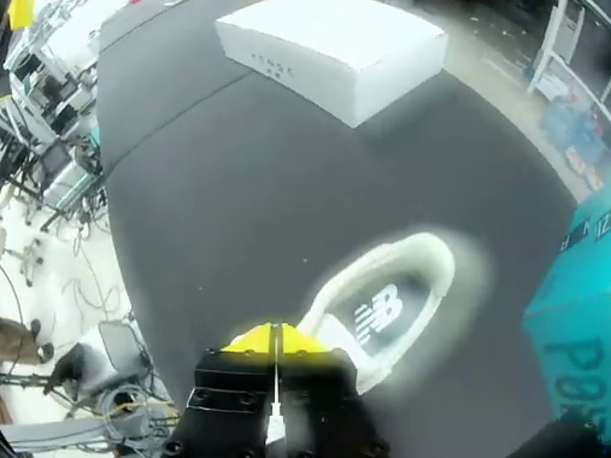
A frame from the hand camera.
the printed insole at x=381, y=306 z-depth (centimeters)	21.3
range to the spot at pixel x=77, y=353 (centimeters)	61.0
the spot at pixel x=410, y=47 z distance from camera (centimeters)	28.2
